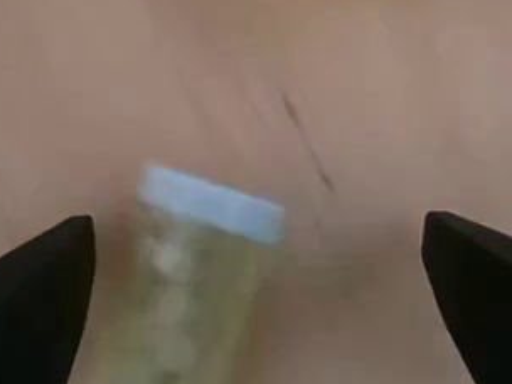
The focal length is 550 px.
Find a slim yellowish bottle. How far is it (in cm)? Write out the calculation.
Pixel: (182, 309)
Edges: (119, 306), (241, 338)
Apparent size = √((241 − 119)² + (338 − 306)²) = 126 px
True size ≈ 2.6 cm
Distance from the camera = focal length × true size / apparent size = 550 × 2.6 / 126 = 11.3 cm
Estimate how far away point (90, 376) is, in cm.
10.8
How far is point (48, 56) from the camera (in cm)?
11.3
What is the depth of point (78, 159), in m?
0.11
